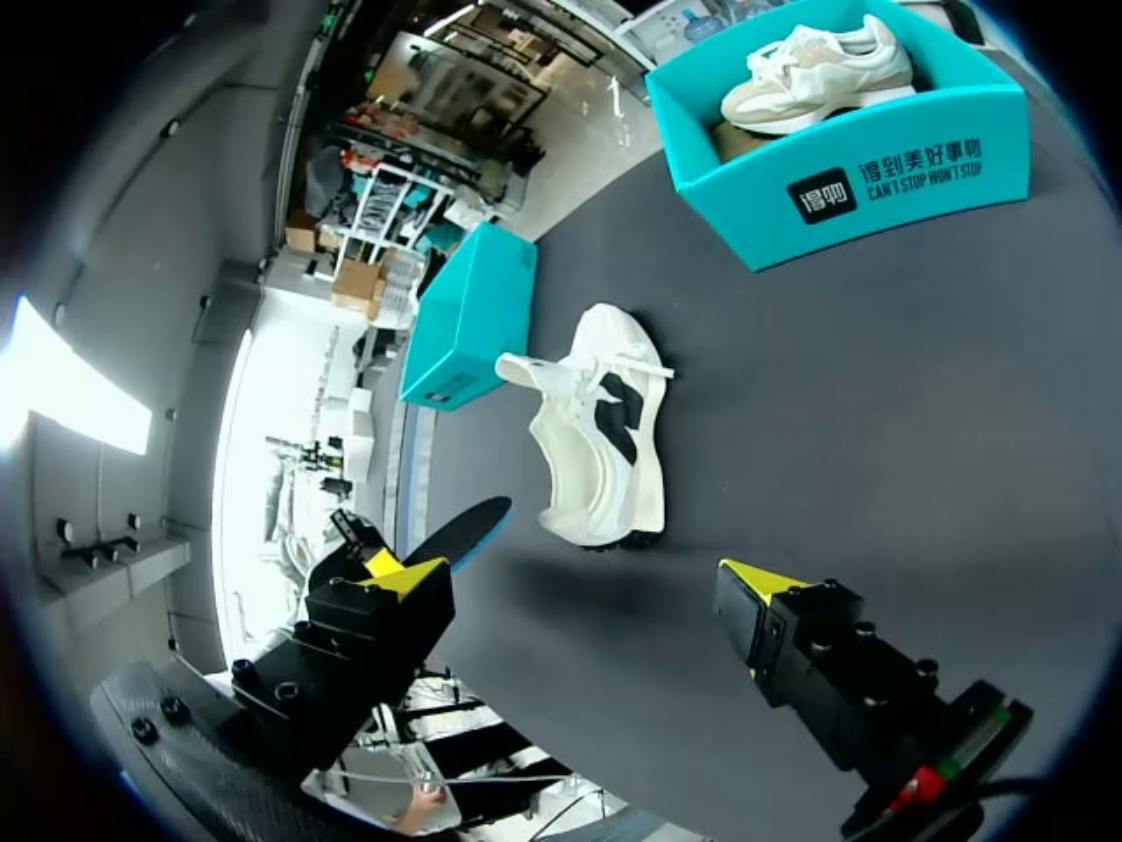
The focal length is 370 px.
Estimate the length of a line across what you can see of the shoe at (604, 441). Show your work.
True span ~ 25.6 cm
Endpoints: (574, 338), (635, 545)
Span in the image = sqrt((635 - 574)**2 + (545 - 338)**2) = 216 px
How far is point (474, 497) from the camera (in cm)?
72.1
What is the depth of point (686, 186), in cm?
23.9
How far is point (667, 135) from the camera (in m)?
0.27
